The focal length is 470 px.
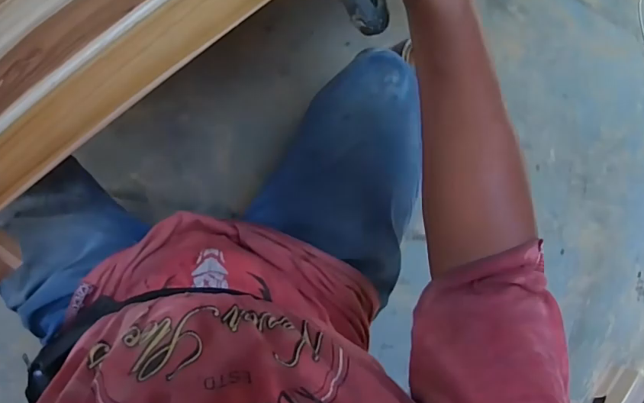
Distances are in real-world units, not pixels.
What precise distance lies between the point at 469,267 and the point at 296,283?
0.701 feet

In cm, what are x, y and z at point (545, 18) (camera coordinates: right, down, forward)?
(57.1, -40.1, 99.0)

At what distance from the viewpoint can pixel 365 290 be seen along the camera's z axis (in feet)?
1.779

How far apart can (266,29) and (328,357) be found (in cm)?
63.4

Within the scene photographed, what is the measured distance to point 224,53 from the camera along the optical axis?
781 mm

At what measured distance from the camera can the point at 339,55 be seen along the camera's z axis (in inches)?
33.30

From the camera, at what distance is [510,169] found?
29.3 centimetres

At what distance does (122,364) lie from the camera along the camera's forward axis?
0.301 metres

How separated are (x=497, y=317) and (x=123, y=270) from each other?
38.8cm

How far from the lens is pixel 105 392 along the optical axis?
267 mm

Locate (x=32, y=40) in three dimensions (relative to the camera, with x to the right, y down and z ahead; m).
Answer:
(-0.185, -0.104, 0.250)

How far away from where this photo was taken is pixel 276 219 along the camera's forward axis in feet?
1.820

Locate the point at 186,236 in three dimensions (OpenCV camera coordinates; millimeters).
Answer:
(-155, 42, 530)

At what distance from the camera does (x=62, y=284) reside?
464mm

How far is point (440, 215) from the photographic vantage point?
0.332m
